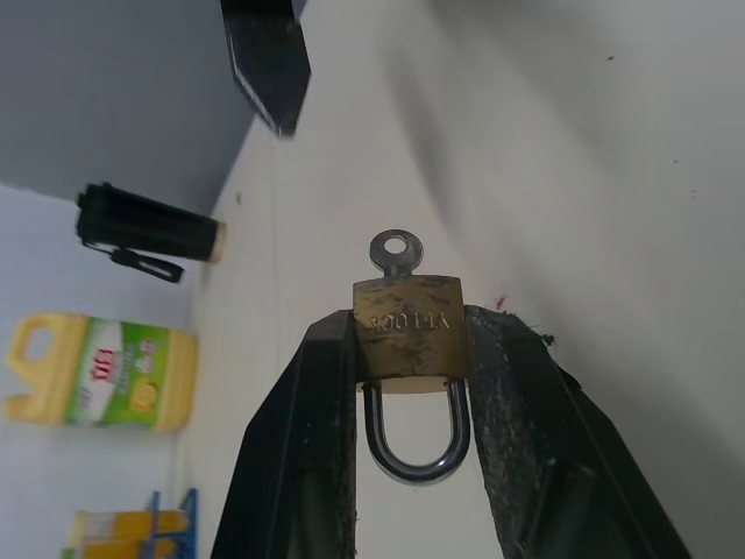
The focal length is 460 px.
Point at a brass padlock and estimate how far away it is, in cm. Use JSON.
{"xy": [410, 317], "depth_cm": 9.3}
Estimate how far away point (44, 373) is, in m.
0.49
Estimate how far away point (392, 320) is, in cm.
9.3
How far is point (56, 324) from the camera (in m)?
0.51
